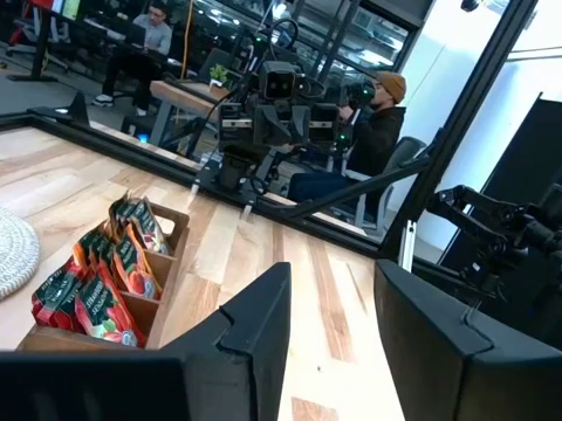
Q1. Depth reading at the point at (556, 204)? [m] Just the number.
A1. 0.64

Q2. The point at (337, 387) is less than 0.6 metres from camera, true?
A2. yes

Q3. What's the spatial distance between the point at (548, 154) and the point at (556, 204)? [m] Just the number.
A3. 2.15

Q4. How far is the point at (418, 110) from me, looking through this camera? [m] Just the number.
A4. 3.78

Q5. So is the point at (550, 114) further from the camera than 5 metres, would you say?
A5. no

Q6. Figure out whether the point at (186, 103) or the point at (494, 111) is nearer the camera.
A6. point at (186, 103)

Q7. Quick one: depth of the point at (548, 154)? [m] Just the number.
A7. 2.35

